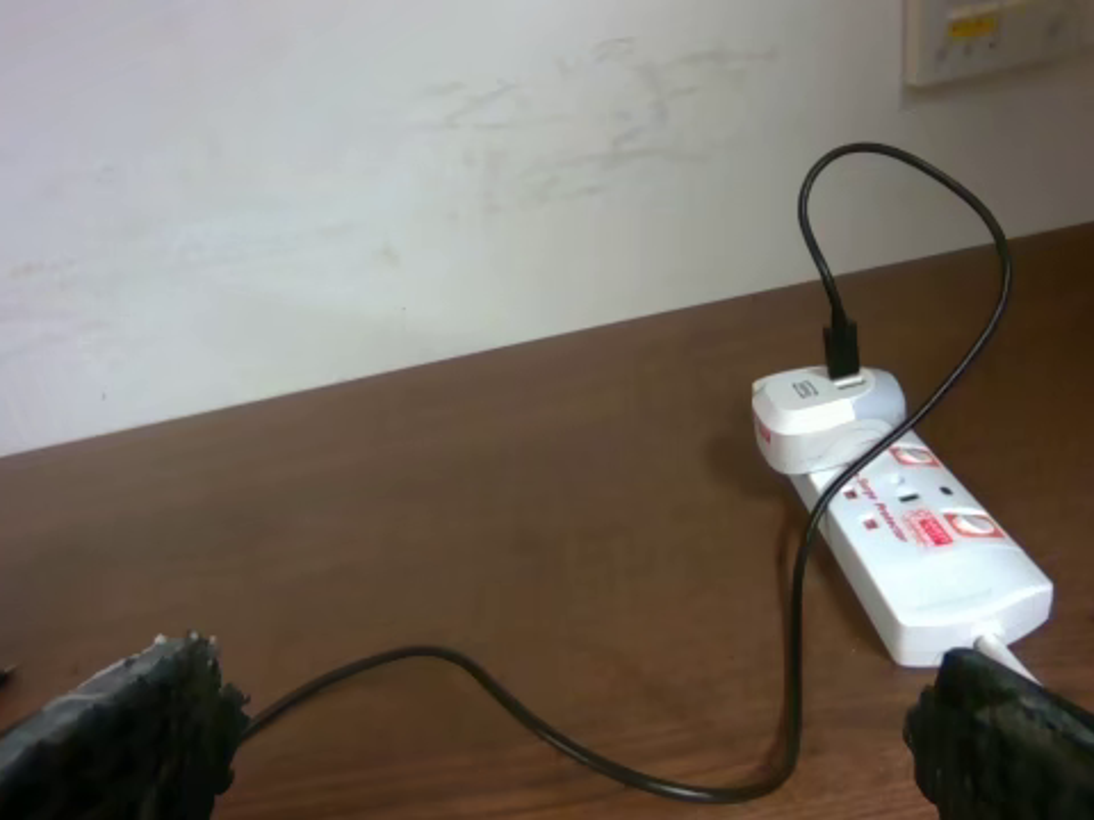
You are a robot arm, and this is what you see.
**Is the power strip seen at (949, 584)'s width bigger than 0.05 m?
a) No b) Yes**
b

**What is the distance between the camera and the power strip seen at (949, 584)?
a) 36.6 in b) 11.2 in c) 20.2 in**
b

